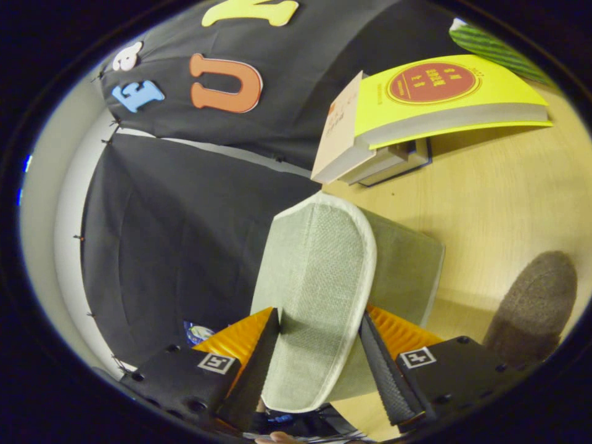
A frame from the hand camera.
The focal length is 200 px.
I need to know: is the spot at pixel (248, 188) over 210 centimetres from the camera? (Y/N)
N.
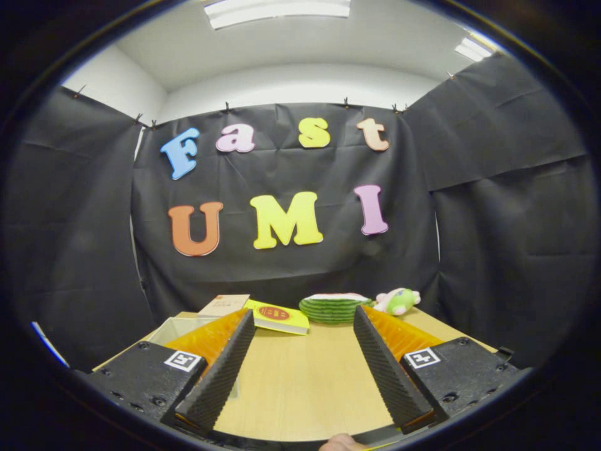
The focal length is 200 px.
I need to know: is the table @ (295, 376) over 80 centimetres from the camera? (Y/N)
N.
